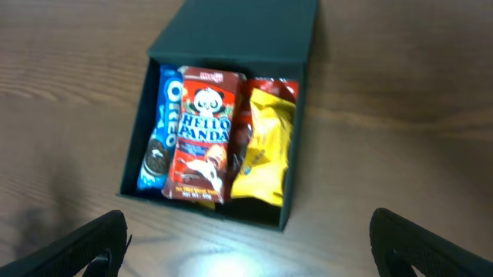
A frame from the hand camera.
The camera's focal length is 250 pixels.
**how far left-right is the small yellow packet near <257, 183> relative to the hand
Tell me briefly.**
0.5 in to the right, more or less.

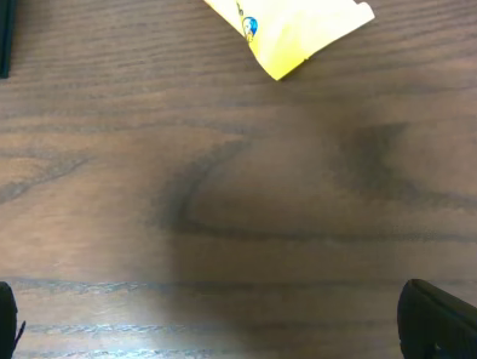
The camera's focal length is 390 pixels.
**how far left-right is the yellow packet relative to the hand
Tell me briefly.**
1.5 in to the right, more or less.

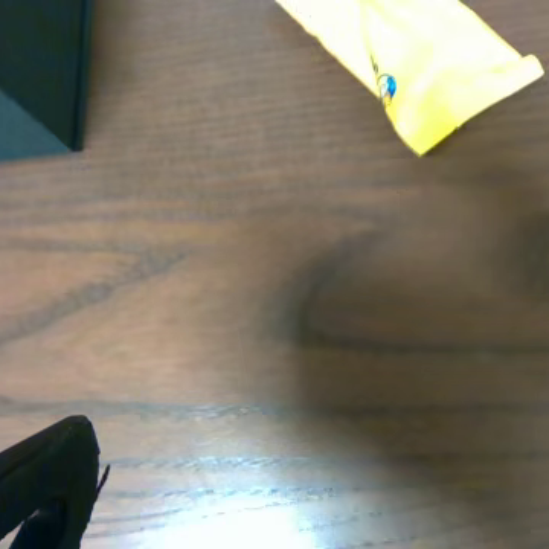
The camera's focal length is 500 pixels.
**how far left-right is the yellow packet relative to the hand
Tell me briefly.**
1.3 in to the right, more or less.

